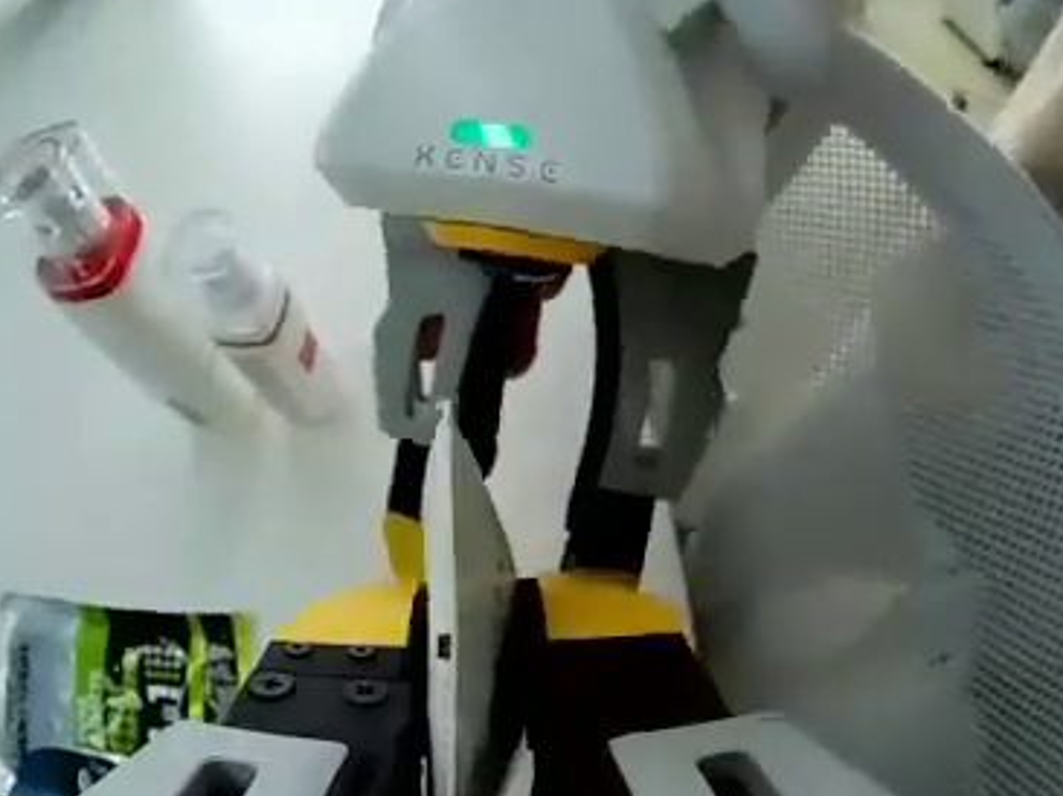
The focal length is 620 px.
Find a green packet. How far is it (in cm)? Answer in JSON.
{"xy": [94, 678], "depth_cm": 21.4}
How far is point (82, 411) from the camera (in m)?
0.295
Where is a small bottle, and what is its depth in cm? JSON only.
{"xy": [257, 321], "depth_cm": 20.5}
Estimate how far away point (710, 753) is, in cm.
5.1
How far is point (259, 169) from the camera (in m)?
0.380
